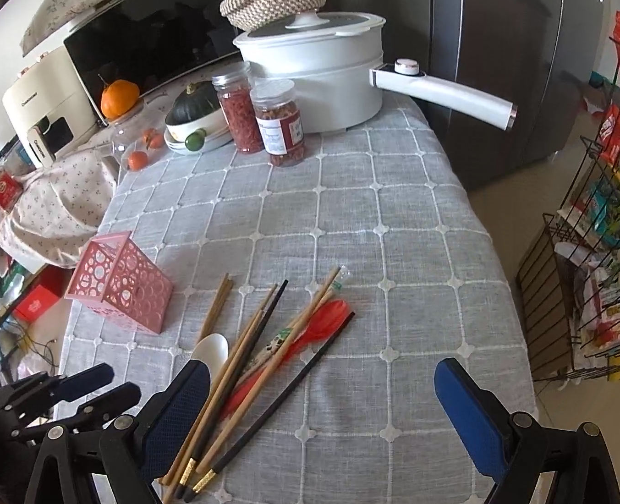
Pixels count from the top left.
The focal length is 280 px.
> Find the depth of the long desk at [413, 244]. No need to be exact. Reply in plain English.
That's 0.29 meters.
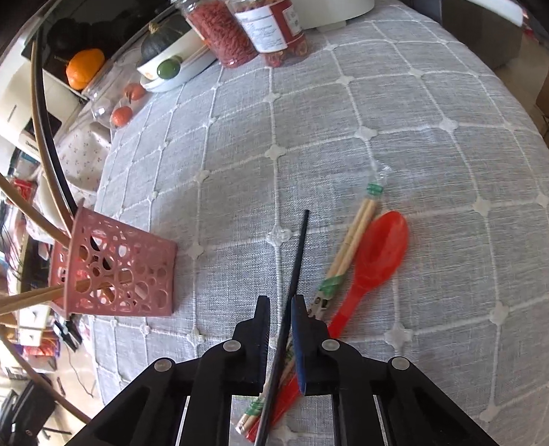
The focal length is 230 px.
> Find the depth of the surface at [214, 304]. No need to be exact. Reply in plain English.
That's 0.16 meters.
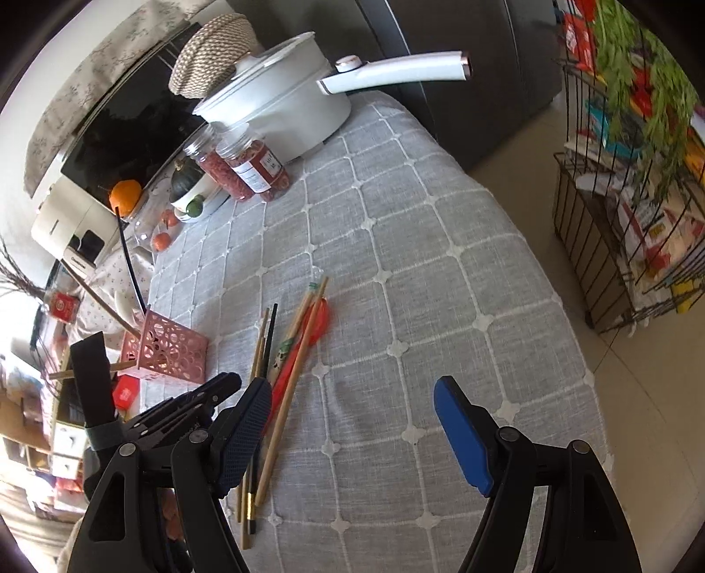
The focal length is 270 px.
> Find the depth of the surface at [423, 438]. No need to be exact. Reply in plain English.
That's 0.18 meters.
